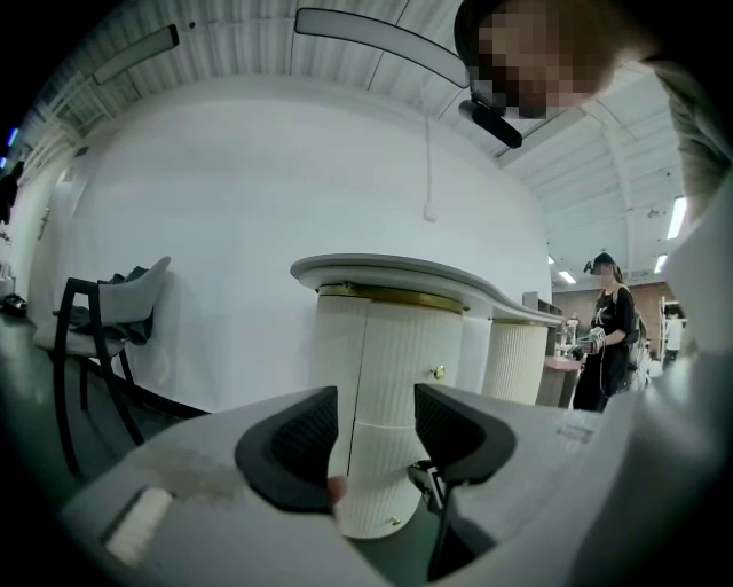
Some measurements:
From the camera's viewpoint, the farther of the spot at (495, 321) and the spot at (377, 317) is the spot at (495, 321).
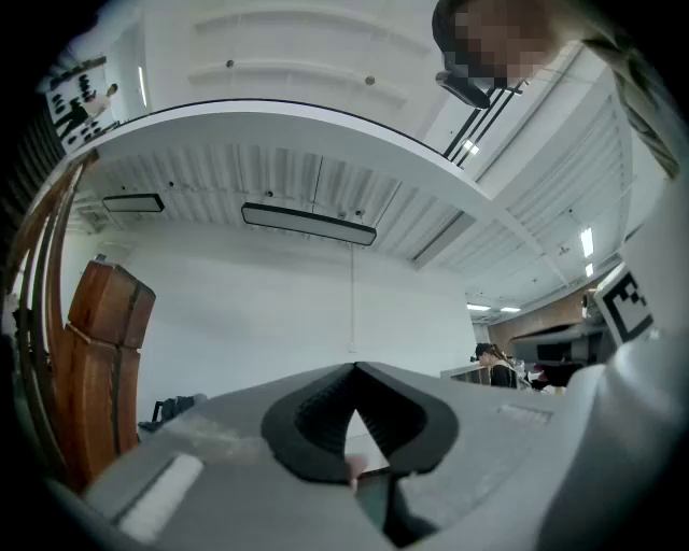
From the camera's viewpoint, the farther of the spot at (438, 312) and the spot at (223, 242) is the spot at (438, 312).
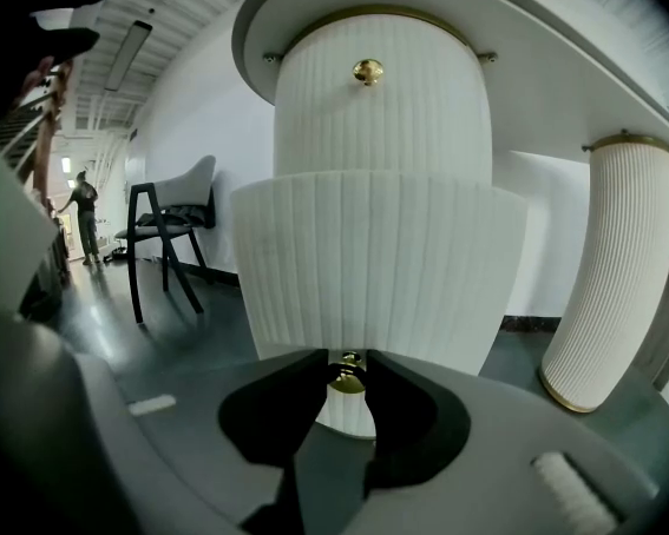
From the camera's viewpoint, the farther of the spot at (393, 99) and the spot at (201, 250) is the spot at (201, 250).
